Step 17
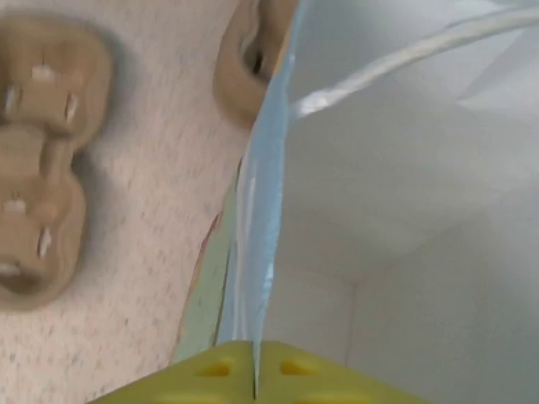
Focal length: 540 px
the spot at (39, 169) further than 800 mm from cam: no
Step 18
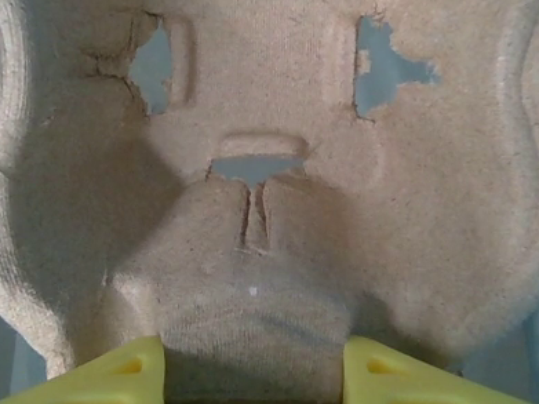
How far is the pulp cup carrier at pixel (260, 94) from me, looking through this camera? 102 mm
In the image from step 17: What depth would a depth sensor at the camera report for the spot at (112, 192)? 417 mm
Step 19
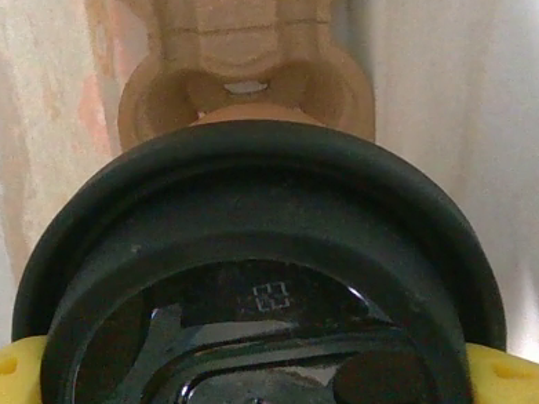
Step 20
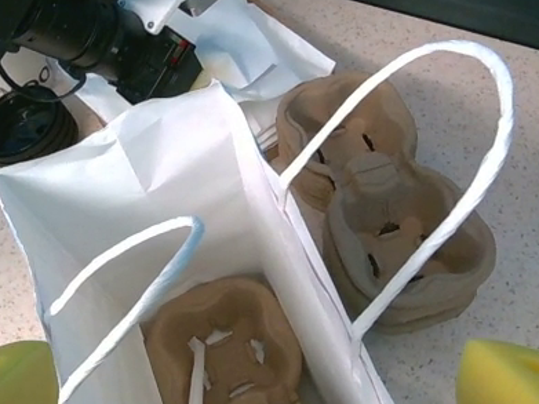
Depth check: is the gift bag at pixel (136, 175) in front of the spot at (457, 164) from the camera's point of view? yes
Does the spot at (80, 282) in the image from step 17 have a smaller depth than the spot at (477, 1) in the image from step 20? yes
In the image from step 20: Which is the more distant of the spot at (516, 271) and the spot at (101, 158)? the spot at (516, 271)
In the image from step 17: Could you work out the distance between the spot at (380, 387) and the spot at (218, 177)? 379 mm
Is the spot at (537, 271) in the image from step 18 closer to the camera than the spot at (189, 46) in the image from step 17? yes
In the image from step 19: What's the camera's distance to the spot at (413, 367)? 85 mm
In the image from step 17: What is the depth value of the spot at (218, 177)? 446 mm
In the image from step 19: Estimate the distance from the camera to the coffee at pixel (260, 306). 81 mm
